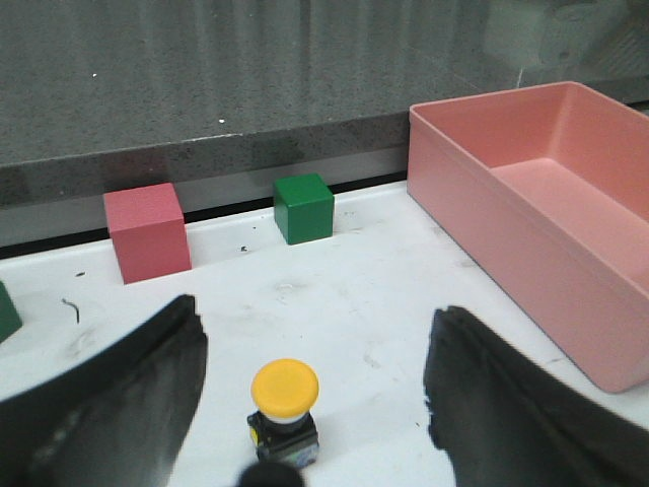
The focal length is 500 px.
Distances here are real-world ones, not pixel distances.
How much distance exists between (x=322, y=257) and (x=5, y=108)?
1.142 feet

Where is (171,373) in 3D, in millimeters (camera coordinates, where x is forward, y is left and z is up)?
(94, 29, -29)

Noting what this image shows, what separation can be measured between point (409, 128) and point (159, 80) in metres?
0.29

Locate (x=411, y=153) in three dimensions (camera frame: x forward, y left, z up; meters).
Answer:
(0.545, -0.094, 0.074)

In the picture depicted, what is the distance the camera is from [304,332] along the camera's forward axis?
1.342ft

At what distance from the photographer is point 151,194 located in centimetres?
45.1

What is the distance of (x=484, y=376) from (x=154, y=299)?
38.5 centimetres

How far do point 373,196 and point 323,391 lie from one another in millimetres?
261

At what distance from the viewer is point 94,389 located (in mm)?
73

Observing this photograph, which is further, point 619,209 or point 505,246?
point 619,209

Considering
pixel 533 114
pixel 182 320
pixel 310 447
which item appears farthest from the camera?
pixel 533 114

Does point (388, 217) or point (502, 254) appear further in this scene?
point (388, 217)

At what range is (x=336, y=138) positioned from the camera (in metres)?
0.52

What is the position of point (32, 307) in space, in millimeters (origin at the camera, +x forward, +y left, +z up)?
(416, 242, -72)

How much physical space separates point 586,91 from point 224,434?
0.54 m

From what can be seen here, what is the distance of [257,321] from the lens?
0.42m

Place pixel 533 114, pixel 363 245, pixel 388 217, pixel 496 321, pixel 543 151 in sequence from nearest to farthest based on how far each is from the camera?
pixel 496 321
pixel 363 245
pixel 388 217
pixel 533 114
pixel 543 151

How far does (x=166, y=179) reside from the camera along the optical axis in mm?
477

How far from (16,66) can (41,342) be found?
370 millimetres

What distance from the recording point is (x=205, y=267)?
0.47 metres

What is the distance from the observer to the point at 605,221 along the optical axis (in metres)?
0.55

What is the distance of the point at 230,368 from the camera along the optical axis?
378 mm
